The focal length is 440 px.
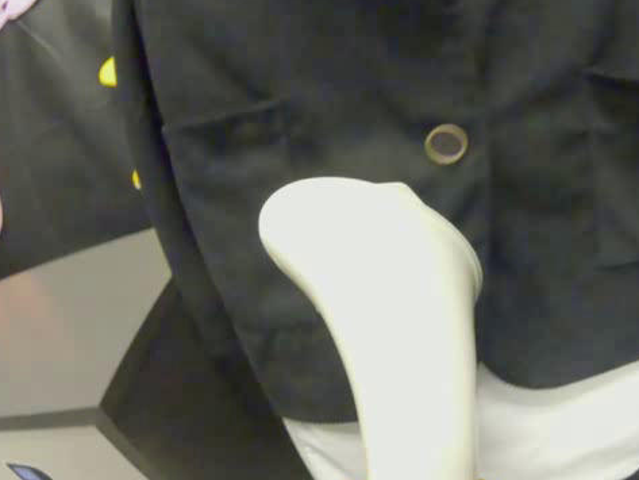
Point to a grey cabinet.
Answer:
(15,387)

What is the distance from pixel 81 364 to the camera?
244mm

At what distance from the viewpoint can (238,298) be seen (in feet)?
0.924

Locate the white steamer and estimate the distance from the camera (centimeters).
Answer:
(399, 363), 11.6 centimeters

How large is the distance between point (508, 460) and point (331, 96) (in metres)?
0.327

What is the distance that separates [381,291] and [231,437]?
296 millimetres

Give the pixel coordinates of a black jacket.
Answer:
[434,79]

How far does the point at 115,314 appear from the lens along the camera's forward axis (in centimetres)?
29.9

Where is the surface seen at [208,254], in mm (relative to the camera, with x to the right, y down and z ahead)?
(-72, 9, 277)

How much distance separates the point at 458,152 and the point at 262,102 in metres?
0.116

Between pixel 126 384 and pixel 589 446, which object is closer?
pixel 126 384

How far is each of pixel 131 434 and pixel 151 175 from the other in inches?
8.01

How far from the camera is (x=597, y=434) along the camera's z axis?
0.850 feet

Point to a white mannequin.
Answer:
[557, 429]

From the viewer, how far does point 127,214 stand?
0.767 metres

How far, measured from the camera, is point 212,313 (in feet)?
1.092

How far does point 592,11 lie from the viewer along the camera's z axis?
0.195m

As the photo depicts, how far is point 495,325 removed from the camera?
10.16 inches

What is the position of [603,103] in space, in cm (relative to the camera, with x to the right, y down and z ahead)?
(15.8, -10.4, 20.9)

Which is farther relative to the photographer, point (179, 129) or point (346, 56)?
point (179, 129)

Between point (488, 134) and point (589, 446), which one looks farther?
point (589, 446)
